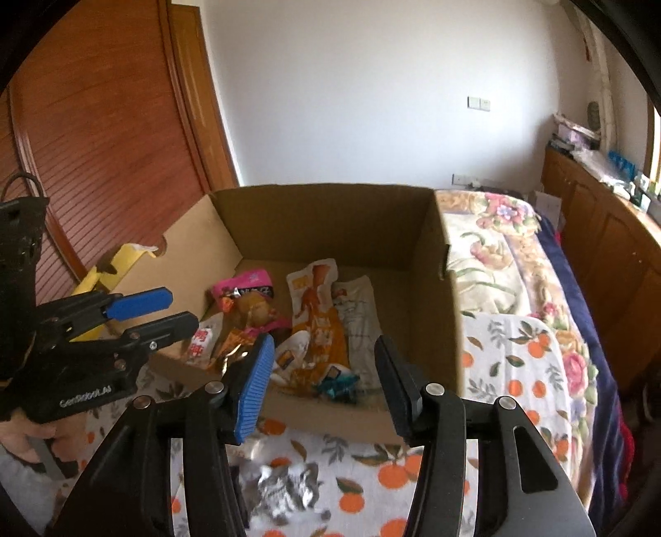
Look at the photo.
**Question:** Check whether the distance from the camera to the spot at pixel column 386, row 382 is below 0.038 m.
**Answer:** No.

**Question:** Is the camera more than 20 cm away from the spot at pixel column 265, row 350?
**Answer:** No.

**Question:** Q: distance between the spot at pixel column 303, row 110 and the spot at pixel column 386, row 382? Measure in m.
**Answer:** 1.942 m.

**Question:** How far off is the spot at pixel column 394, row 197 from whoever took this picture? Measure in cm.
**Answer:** 26.6 cm.

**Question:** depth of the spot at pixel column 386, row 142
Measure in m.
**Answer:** 1.606 m.

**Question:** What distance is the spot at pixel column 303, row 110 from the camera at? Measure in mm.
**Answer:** 1581 mm.

